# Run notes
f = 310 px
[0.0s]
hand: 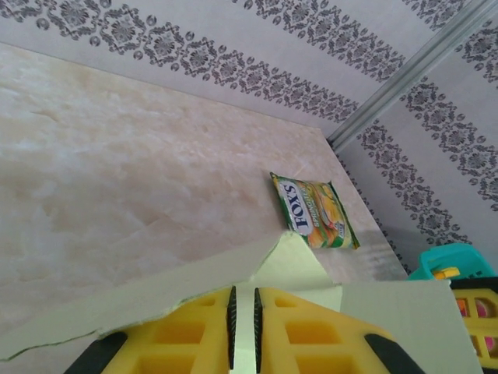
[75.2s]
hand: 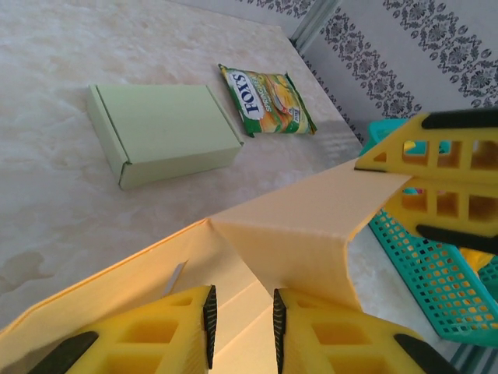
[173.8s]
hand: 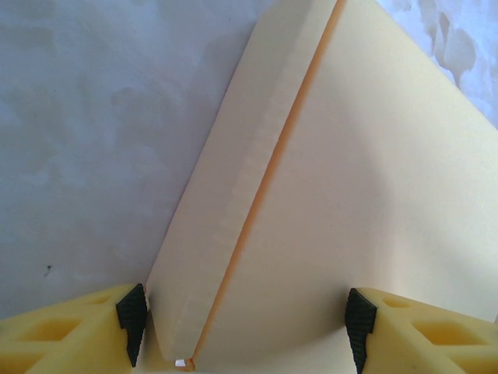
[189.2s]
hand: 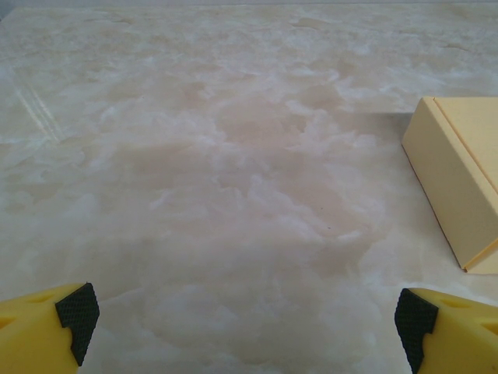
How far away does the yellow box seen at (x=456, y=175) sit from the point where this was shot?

Approx. 16.6 cm.

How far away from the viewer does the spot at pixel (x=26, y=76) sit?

Approx. 28.6 cm.

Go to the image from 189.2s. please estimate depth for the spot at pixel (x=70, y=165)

Approx. 21.5 cm.

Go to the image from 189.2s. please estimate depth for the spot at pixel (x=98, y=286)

Approx. 16.0 cm.

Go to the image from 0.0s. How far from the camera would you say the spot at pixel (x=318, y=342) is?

Approx. 7.2 cm.

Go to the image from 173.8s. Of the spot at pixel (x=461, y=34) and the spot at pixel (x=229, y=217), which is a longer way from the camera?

The spot at pixel (x=461, y=34).

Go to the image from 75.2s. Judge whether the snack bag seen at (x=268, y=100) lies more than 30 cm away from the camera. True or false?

True.

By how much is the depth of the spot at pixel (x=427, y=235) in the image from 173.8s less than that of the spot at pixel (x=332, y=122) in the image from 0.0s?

66.2 cm.

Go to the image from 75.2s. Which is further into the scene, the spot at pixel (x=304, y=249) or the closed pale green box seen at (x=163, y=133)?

The closed pale green box seen at (x=163, y=133).

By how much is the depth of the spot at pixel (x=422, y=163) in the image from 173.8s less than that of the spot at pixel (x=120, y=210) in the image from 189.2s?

8.3 cm.

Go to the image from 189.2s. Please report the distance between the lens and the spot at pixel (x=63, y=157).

Approx. 21.9 cm.

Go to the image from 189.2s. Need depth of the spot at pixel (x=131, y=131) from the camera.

Approx. 23.6 cm.

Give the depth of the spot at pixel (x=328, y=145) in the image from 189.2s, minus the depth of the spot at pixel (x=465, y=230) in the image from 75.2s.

11.0 cm.

